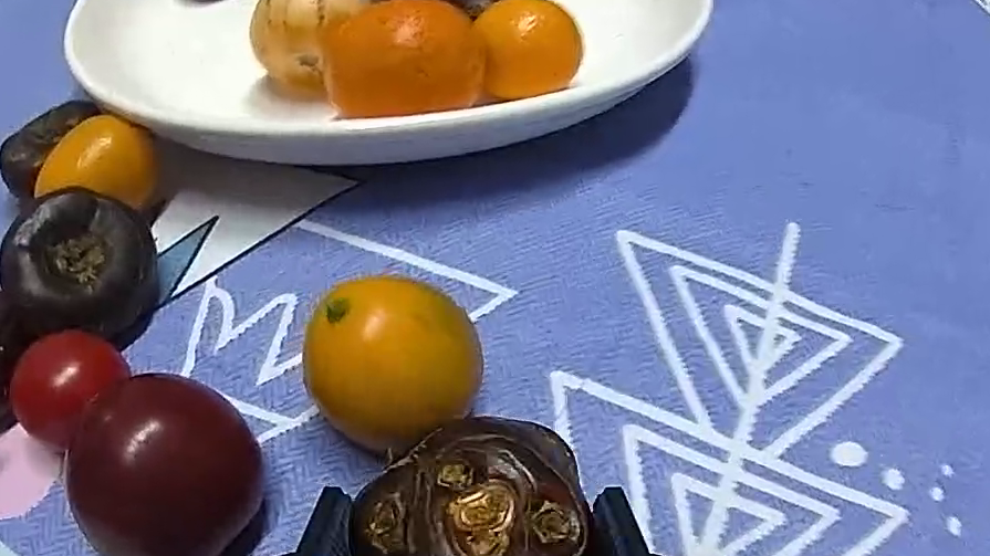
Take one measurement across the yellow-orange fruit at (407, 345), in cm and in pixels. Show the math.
Physical size ≈ 3.4 cm
Edge pixels: (313, 400), (466, 311)
Size in the image = √((466 - 313)² + (400 - 311)²) = 177 px
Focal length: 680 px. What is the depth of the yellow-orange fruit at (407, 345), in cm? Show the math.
Depth = focal length · physical size / size in the image = 680 · 3.4 / 177 = 13.1 cm
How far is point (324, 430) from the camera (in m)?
0.15
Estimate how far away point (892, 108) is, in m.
0.23
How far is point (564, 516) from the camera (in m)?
0.11
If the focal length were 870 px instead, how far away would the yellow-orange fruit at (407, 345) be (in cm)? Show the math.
Depth = focal length · physical size / size in the image = 870 · 3.4 / 177 = 16.7 cm
